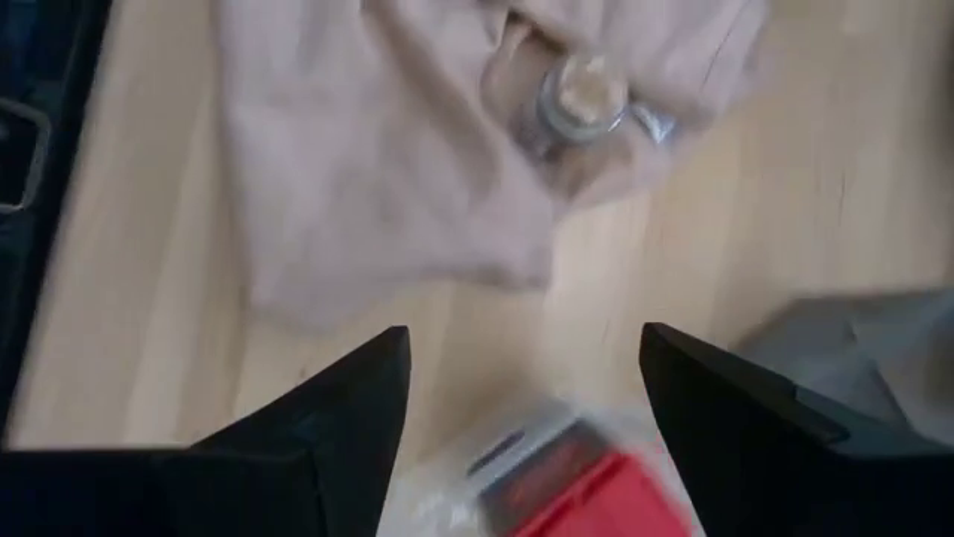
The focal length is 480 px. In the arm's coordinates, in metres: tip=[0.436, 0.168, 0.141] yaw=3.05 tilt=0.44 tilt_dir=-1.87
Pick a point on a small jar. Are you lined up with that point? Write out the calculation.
Small jar: at (574, 112)
Going straight down, the gripper lands at: (470, 320)
Offset right in the picture: about 0.037 m
Offset up in the picture: about 0.087 m
Picture right, in the arm's axes = (cos(yaw), sin(yaw)) = (cos(3.05), sin(3.05)) = (-0.996, 0.091)
Picture up, in the arm's axes = (-sin(yaw), cos(yaw)) = (-0.091, -0.996)
Move = offset right * picture right + offset up * picture up = 0.037 * (-0.996, 0.091) + 0.087 * (-0.091, -0.996) = (-0.045, -0.083) m
New position = tip + move = (0.436, 0.168) + (-0.045, -0.083) = (0.391, 0.085) m
Length of the move = sqrt((-0.045)^2 + (-0.083)^2) = 0.094 m
Lined up (within 0.02 m)? 0.094 >= 0.02, so no
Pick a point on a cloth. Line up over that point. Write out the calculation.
Cloth: at (395, 196)
Going straight down, the gripper lands at: (470, 320)
Offset right in the picture: about -0.036 m
Offset up in the picture: about 0.057 m
Picture right, in the arm's axes = (cos(yaw), sin(yaw)) = (cos(3.05), sin(3.05)) = (-0.996, 0.091)
Picture up, in the arm's axes = (-sin(yaw), cos(yaw)) = (-0.091, -0.996)
Move = offset right * picture right + offset up * picture up = -0.036 * (-0.996, 0.091) + 0.057 * (-0.091, -0.996) = (0.031, -0.060) m
New position = tip + move = (0.436, 0.168) + (0.031, -0.060) = (0.467, 0.108) m
Length of the move = sqrt(0.031^2 + (-0.060)^2) = 0.068 m
Already lined up (within 0.02 m)? 0.068 >= 0.02, so no
